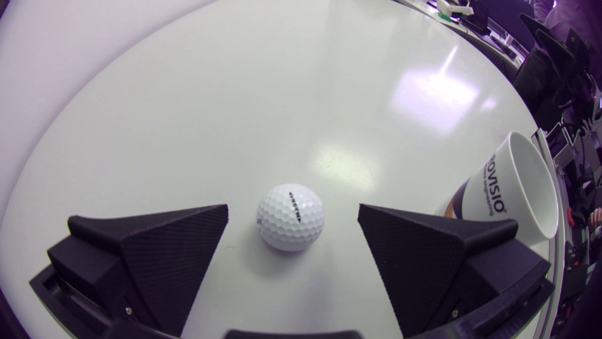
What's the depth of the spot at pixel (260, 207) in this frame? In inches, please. Around 4.9 inches.
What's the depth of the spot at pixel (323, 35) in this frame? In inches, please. Around 12.7 inches.
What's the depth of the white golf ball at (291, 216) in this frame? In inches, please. Around 4.5 inches.
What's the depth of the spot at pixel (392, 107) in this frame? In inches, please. Around 9.1 inches.
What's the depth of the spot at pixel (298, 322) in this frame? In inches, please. Around 4.4 inches.
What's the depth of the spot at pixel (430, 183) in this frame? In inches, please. Around 6.9 inches.
